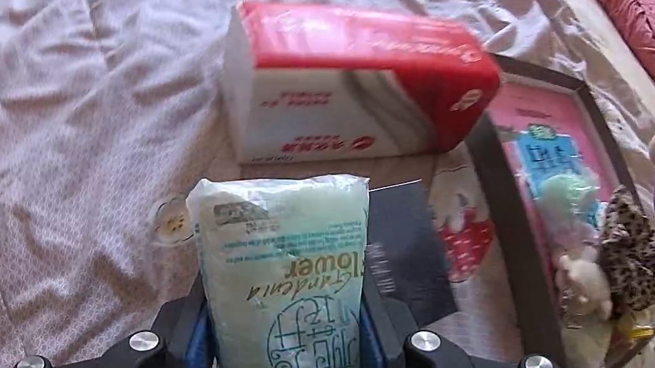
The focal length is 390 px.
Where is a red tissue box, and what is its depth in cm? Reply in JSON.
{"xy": [354, 80], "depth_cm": 20.7}
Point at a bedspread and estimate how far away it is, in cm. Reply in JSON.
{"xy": [52, 55], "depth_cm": 24.9}
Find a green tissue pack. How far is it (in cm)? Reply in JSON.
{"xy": [291, 307], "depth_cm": 9.0}
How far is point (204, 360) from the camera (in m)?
0.081
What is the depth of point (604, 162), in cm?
34.2
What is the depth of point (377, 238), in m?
0.179
